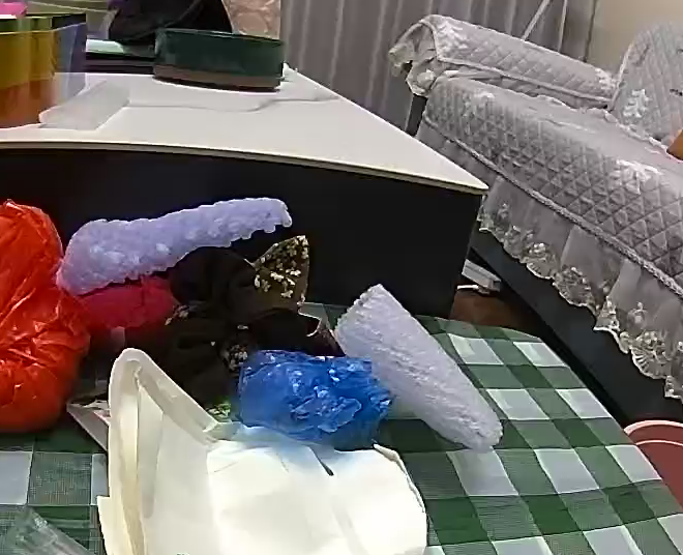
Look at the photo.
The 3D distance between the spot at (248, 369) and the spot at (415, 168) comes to 23 cm.
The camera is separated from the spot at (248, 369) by 25 cm.
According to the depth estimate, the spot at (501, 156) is 137 cm from the camera.
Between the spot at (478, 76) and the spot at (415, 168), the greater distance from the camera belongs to the spot at (478, 76).
